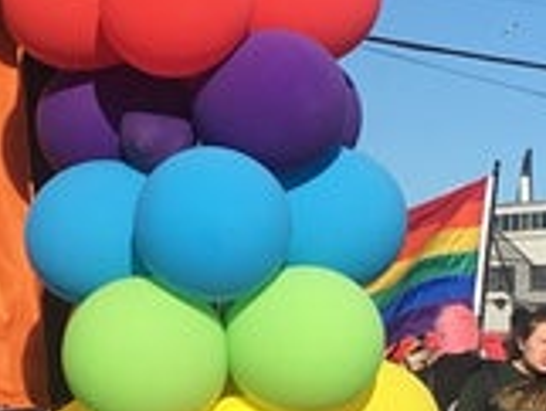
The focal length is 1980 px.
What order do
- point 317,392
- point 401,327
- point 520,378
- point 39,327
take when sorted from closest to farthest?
point 317,392, point 39,327, point 520,378, point 401,327

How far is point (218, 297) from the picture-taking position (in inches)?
163

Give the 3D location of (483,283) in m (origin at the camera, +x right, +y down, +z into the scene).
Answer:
(1.28, 0.48, 12.52)

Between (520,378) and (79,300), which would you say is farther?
(520,378)

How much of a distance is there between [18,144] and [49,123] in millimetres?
556

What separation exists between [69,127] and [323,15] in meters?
0.63

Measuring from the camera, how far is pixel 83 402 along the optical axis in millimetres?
4186

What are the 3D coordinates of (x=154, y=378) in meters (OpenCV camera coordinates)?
(-0.24, 0.35, 4.06)

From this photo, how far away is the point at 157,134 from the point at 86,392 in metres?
0.60

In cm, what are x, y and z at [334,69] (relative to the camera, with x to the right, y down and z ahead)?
(13, -29, 427)

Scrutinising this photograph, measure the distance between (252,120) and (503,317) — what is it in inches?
1297

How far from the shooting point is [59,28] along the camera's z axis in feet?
14.0

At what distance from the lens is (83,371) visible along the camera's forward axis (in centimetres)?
410

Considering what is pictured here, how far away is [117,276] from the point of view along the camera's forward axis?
14.0 feet

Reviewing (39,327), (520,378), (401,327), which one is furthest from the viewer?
(401,327)

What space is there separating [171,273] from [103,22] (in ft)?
1.82

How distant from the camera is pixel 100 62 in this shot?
4.33 meters

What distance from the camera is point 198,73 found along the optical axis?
425 centimetres

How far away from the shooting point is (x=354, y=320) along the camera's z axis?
417 cm

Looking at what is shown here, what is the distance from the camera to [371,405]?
4.41 m

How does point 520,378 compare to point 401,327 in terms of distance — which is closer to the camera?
point 520,378

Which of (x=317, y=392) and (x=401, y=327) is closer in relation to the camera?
(x=317, y=392)

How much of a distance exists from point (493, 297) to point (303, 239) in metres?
29.7
